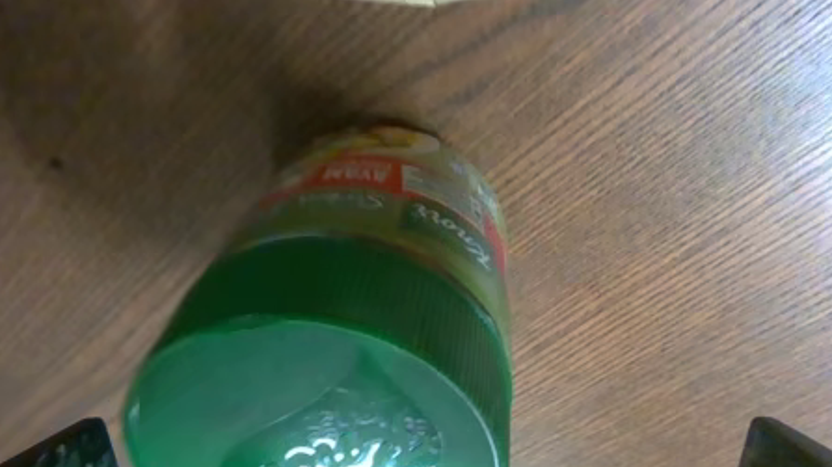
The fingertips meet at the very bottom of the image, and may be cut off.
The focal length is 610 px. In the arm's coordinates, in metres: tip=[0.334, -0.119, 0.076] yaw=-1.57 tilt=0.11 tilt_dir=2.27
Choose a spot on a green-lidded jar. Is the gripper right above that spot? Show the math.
Green-lidded jar: at (319, 406)
Spot straight below the gripper: (431, 448)
Gap right in the image ≈ -0.018 m
Gap up in the image ≈ 0.007 m
Image right, in the arm's axes = (cos(yaw), sin(yaw)) = (cos(-1.57), sin(-1.57)) = (0.001, -1.000)
Image up, in the arm's axes = (-sin(yaw), cos(yaw)) = (1.000, 0.001)
Move = gap right · image right + gap up · image up = -0.018 · (0.001, -1.000) + 0.007 · (1.000, 0.001) = (0.007, 0.018) m
Goal = tip + move = (0.334, -0.119) + (0.007, 0.018) = (0.341, -0.101) m
Length of the move = √(0.007² + 0.018²) = 0.019 m
Lined up (within 0.02 m)? 0.019 < 0.02, so yes
